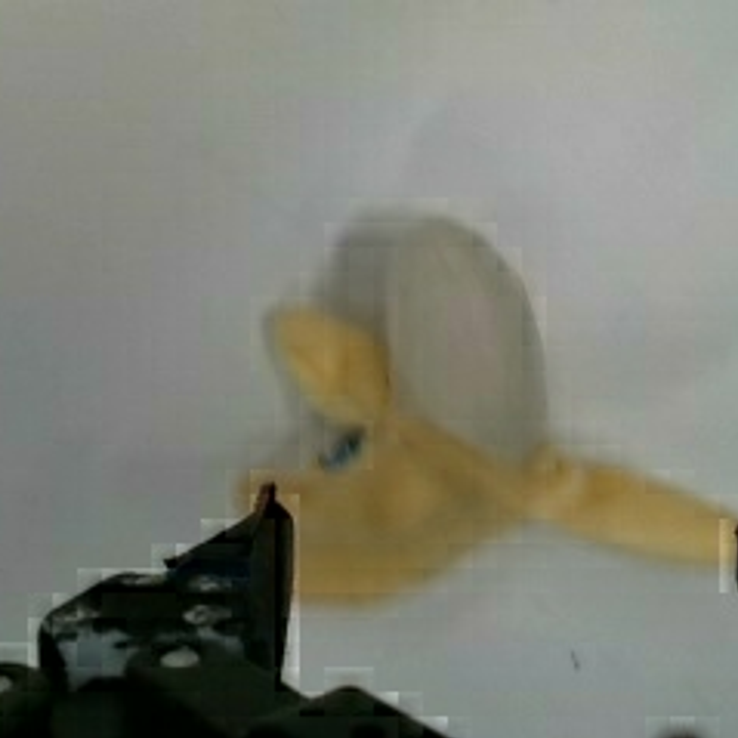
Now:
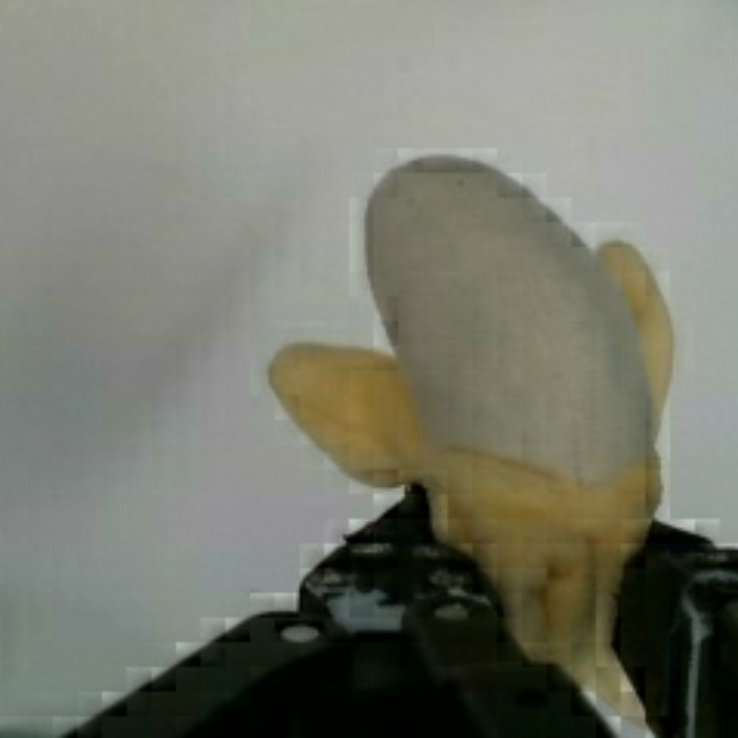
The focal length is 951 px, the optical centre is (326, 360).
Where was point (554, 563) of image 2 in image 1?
moved
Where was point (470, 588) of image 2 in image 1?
on the gripper
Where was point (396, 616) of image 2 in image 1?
on the gripper
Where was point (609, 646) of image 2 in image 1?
moved
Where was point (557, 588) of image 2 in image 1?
moved
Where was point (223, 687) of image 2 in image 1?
on the gripper
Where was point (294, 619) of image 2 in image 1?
on the gripper
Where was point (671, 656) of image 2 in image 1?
on the gripper
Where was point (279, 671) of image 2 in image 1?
on the gripper
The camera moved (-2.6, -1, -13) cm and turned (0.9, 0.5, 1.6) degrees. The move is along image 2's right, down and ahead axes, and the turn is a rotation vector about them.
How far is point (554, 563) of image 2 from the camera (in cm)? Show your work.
Same point in image 1: it moved, so can't triangulate
Estimated depth ≈ 14.1 cm
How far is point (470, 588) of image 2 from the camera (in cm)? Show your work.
Same point in image 1: it moves with the camera, so can't triangulate
Estimated depth ≈ 12.4 cm
